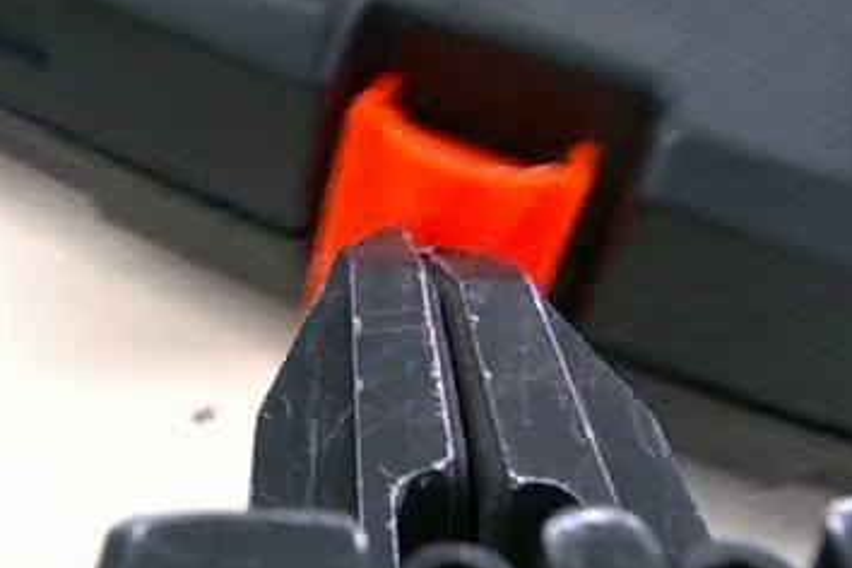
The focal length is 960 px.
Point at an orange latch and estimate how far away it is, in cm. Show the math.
Pixel: (456, 196)
Endpoints: (330, 183), (567, 241)
Span in pixels = √((567 - 330)² + (241 - 183)²) = 244 px
True span ≈ 2.8 cm
Distance from the camera = focal length × true span / span in pixels = 960 × 2.8 / 244 = 11.0 cm
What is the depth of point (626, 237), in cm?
10.7
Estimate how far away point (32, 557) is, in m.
0.127
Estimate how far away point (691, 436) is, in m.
0.132
